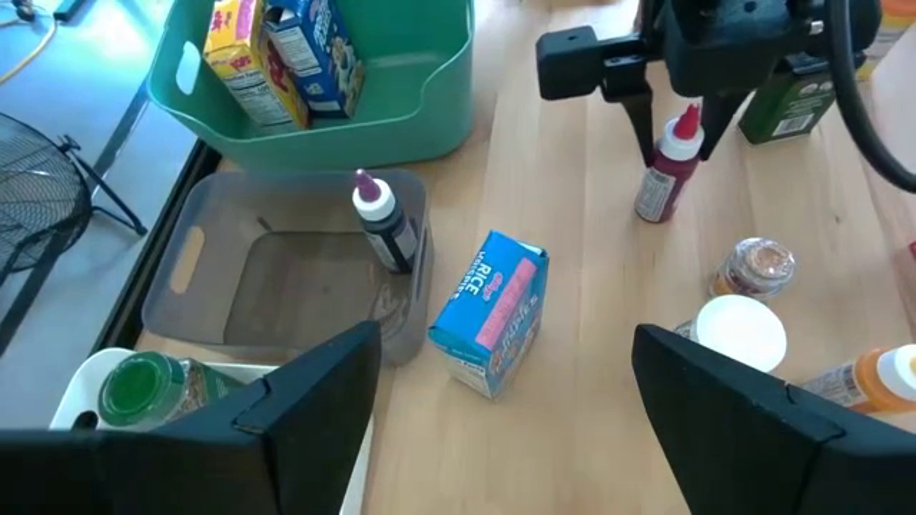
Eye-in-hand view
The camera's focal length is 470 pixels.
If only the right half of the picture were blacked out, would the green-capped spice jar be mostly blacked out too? no
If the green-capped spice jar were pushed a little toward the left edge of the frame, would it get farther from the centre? yes
